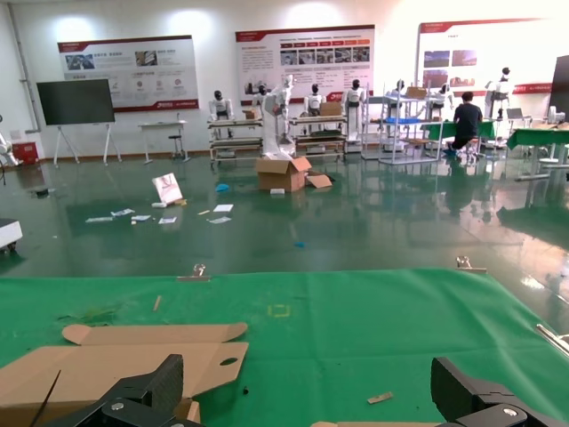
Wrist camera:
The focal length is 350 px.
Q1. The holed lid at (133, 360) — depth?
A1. 49.9 centimeters

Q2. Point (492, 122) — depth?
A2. 620.1 centimeters

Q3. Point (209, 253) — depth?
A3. 301.8 centimeters

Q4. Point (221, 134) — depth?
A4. 708.1 centimeters

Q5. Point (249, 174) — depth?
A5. 586.0 centimeters

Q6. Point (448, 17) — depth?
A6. 656.2 centimeters

